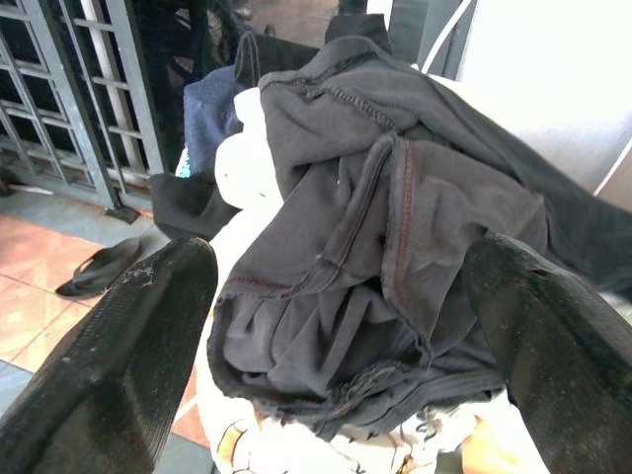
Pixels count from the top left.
The camera is separated from the spot at (81, 218) by 109.1 centimetres.
The distance from the camera to the spot at (144, 26) comes out to 88.7 centimetres.
The estimated depth of the spot at (337, 450) from the camera is 25.4 centimetres.
Measured from the camera, the spot at (90, 252) is 103.1 centimetres away.
